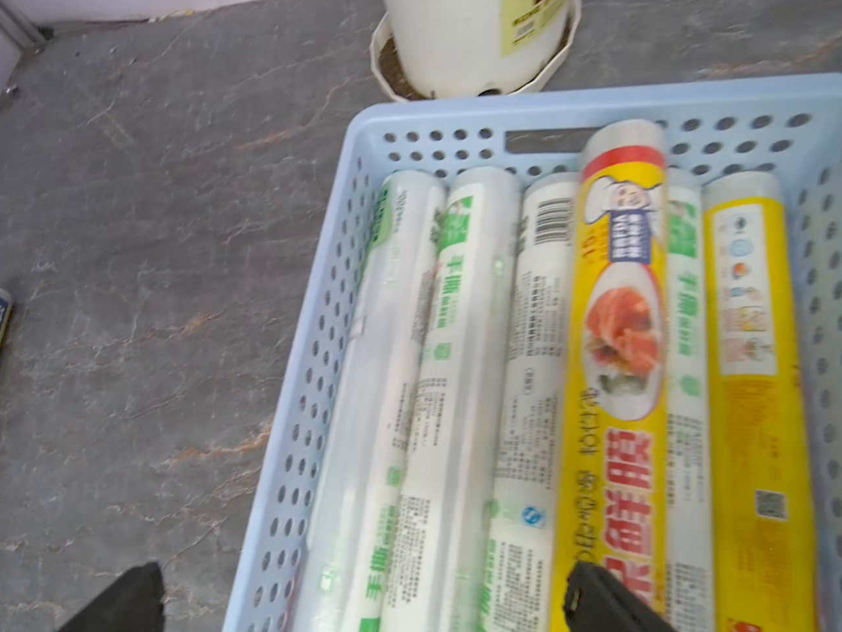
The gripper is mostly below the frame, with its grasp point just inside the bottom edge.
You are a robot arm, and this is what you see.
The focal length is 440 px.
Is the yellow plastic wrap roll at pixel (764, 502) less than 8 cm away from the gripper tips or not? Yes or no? no
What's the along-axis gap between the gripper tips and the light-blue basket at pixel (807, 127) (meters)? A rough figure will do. I'd say 0.18 m.
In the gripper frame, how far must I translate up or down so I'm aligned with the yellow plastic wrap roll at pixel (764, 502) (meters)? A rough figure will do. Move the gripper 0.05 m down.
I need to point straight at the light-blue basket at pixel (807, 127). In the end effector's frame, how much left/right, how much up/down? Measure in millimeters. You'd move 218 mm right and 83 mm up.
